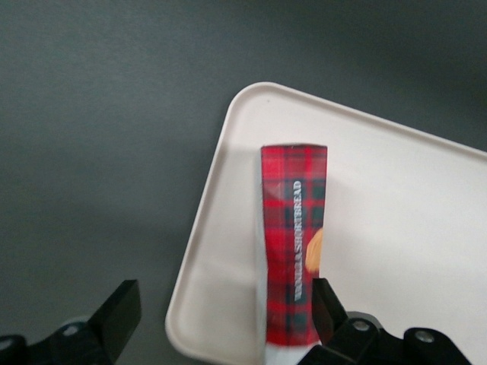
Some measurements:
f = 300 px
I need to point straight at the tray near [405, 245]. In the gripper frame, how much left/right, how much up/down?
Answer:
right by 16.8 cm, then down by 2.5 cm
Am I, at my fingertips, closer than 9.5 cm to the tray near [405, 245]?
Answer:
no
